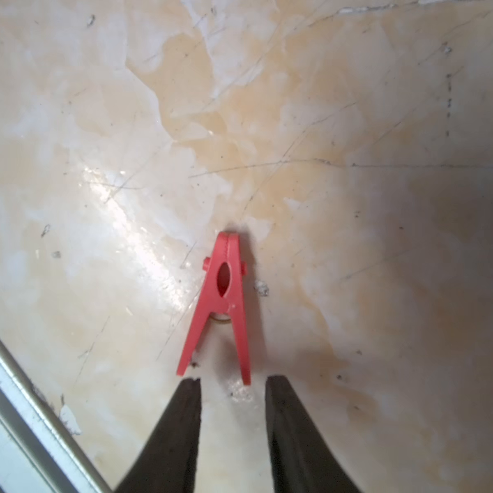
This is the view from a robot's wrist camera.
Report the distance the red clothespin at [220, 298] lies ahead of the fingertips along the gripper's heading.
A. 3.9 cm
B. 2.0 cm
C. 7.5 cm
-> B
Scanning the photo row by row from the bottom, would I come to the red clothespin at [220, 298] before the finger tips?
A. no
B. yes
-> A
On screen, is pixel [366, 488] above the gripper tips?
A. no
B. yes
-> A
